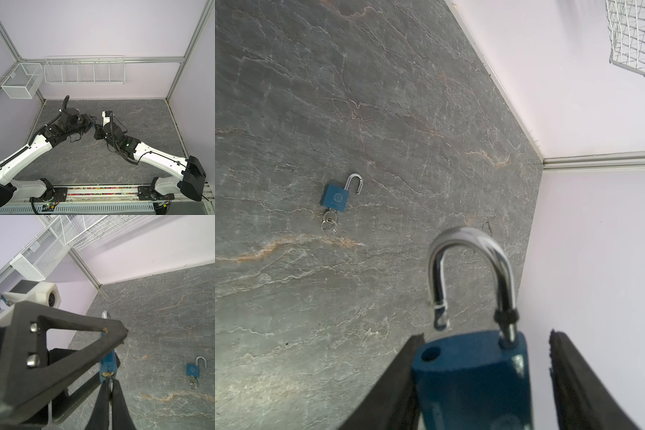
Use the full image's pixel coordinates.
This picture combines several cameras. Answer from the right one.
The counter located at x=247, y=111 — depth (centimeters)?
27.0 cm
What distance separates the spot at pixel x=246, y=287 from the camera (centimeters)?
27.8 cm
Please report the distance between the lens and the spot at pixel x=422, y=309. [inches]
16.8 in
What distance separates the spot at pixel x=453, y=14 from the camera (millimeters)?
435 mm
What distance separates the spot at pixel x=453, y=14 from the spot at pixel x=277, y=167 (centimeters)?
38.4 cm
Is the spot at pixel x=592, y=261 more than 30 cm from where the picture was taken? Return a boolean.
true
